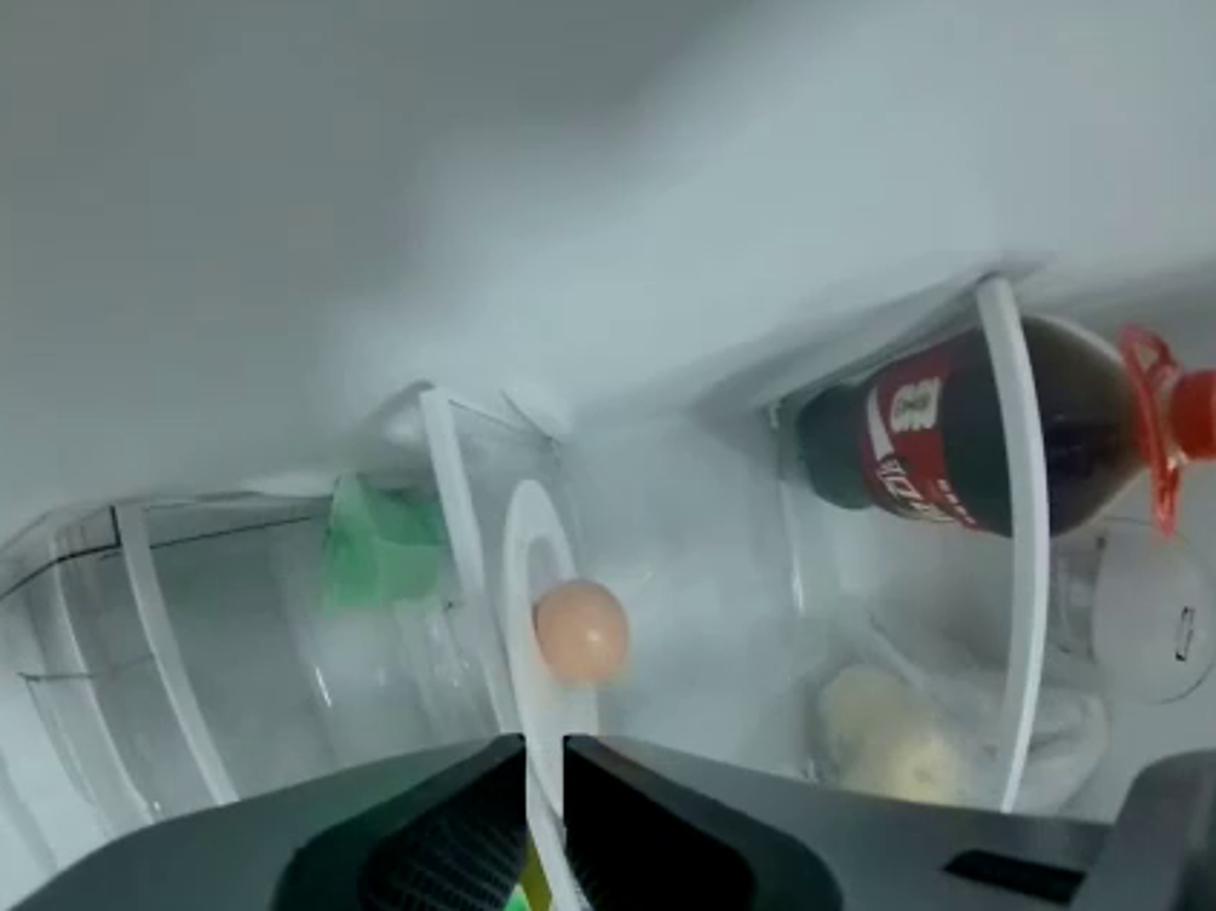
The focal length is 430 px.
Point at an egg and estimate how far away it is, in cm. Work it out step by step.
Pixel: (579, 619)
Opposite edges: (580, 581), (580, 682)
Span in pixels = 682 - 581 = 101 px
Physical span: about 3.7 cm
Depth = focal length * physical span / span in pixels = 430 * 3.7 / 101 = 15.8 cm
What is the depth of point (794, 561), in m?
0.38
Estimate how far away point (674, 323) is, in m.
0.13
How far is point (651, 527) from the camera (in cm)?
39.6
